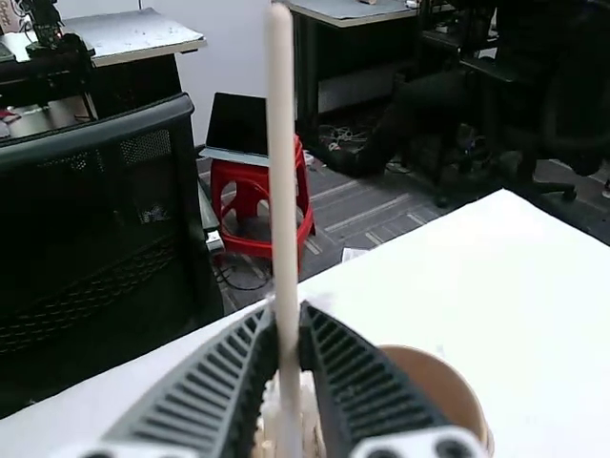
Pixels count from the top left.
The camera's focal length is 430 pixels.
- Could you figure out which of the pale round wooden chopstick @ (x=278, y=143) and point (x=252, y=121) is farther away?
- point (x=252, y=121)
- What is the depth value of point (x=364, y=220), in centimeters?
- ~131.0 cm
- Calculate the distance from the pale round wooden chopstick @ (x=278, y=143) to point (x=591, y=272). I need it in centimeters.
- ~49.9 cm
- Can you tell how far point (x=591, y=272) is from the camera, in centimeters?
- ~47.8 cm
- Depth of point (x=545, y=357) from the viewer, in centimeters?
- ~40.5 cm
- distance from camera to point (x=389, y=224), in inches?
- ~51.1 in
